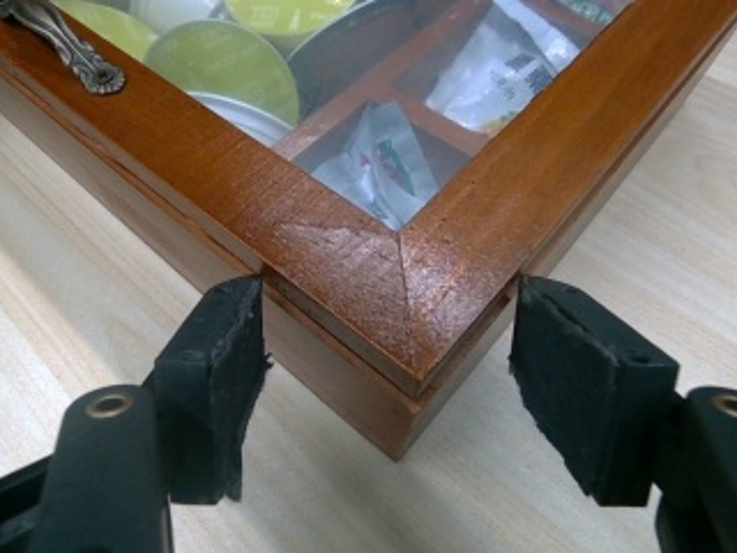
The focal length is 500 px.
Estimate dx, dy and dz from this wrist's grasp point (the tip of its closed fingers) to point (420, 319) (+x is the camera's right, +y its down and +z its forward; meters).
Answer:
(0.005, 0.000, -0.034)

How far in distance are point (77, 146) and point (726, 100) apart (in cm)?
25.0

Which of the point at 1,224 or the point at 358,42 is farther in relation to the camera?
the point at 1,224

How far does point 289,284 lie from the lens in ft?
0.272

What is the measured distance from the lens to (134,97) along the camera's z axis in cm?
10.0

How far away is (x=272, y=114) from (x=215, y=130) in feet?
0.136

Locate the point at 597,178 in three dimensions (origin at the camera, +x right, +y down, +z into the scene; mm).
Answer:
(43, -19, 96)

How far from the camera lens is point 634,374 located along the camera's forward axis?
68 mm

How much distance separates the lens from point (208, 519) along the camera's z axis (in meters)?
0.129

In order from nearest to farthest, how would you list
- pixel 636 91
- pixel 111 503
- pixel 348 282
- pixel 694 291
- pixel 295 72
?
1. pixel 111 503
2. pixel 348 282
3. pixel 636 91
4. pixel 295 72
5. pixel 694 291

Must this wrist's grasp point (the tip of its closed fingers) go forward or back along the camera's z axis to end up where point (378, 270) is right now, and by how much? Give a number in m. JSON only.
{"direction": "back", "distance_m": 0.030}

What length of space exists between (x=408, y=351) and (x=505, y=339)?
3.44 inches

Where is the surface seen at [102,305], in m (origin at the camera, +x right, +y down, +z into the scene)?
(-0.088, 0.009, 0.160)

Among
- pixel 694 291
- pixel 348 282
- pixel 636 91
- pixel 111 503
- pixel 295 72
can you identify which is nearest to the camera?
pixel 111 503

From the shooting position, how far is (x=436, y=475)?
13.6 centimetres

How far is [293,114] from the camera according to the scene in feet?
0.440

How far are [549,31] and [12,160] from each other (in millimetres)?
203

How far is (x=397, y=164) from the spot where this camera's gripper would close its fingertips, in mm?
37

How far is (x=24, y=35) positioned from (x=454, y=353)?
125mm

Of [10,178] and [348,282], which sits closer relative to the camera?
[348,282]

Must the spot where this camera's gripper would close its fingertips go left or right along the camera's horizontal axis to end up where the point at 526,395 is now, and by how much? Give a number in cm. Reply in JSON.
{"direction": "right", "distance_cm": 2.5}

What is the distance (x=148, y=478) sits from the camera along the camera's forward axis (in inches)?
2.06

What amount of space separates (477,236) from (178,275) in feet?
0.379

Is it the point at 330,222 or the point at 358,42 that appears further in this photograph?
the point at 358,42

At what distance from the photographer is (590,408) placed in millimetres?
74

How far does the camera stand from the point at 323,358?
0.094 m

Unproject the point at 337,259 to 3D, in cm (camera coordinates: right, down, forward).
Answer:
(-0.5, -0.3, 8.3)
